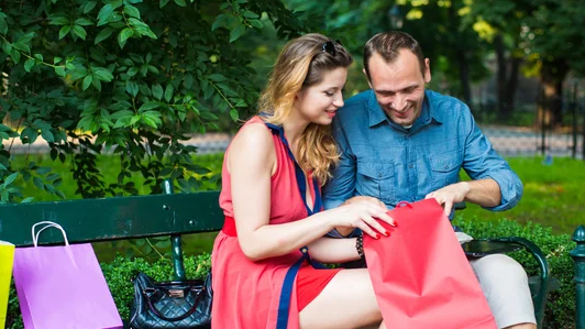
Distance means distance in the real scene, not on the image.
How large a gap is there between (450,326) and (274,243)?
0.66 m

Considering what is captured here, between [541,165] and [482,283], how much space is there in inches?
420

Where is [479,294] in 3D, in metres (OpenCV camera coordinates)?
(0.62, 0.43, 2.68)

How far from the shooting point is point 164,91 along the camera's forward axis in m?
4.30

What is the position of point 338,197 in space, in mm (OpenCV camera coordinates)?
(198, 143, 3493)

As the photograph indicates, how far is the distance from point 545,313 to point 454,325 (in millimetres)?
1648

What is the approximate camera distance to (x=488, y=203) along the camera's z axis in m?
3.33

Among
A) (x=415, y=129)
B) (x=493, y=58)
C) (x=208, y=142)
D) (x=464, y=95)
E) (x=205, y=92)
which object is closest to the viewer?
(x=415, y=129)

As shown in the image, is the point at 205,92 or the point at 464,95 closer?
the point at 205,92

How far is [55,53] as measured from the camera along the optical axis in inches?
182

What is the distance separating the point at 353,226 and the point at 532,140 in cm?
1712

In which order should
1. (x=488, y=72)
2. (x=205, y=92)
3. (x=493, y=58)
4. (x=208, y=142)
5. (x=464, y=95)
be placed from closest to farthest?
(x=205, y=92) < (x=208, y=142) < (x=464, y=95) < (x=488, y=72) < (x=493, y=58)

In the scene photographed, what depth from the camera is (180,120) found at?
4.22 metres

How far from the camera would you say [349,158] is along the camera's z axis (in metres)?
3.51

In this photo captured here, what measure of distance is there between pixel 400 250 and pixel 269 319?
524mm

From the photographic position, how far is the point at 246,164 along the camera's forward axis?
2854mm

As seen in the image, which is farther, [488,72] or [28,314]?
[488,72]

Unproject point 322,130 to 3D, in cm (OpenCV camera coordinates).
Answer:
(12, -14, 328)

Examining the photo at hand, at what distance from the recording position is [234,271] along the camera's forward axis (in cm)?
295

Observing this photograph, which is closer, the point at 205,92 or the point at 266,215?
the point at 266,215

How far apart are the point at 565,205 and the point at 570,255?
19.5 feet

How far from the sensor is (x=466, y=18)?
2477cm

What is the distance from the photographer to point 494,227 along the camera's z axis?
15.8ft
